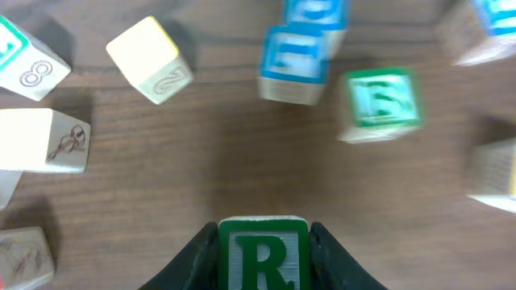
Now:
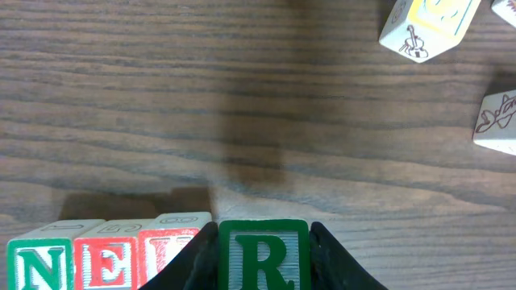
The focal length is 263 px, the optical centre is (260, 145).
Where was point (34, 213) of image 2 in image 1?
out of view
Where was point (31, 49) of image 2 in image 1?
[113, 254]
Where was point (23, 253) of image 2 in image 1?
out of view
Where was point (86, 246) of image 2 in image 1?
out of view
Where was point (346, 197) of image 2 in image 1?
out of view
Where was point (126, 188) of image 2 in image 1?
out of view
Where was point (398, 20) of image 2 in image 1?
[502, 190]
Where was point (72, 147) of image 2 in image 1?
out of view
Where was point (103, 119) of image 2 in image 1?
out of view
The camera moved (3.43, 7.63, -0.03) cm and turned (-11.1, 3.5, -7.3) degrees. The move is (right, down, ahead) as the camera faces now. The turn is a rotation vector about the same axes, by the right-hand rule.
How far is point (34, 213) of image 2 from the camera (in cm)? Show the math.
Match in image 1: out of view, so can't triangulate
Depth by eye ≈ 14.9 cm
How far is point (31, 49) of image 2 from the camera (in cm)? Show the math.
Match in image 1: (113, 254)
Lens distortion: small
With the camera's turn undone = (113, 254) rotated by (11.1, -3.5, 7.3) degrees = (90, 181)
Parallax in y = 181 - 49 = 132 px
Pixels from centre = 181 - 145 = 36 px
Depth = (focal length × move down - pixels from centre × move ahead) / parallax = (263 × 7.63 - 36 × (-0.03)) / 132 = (2006.69 - (-1.08)) / 132 = 2007.77 / 132 = 15.2 cm
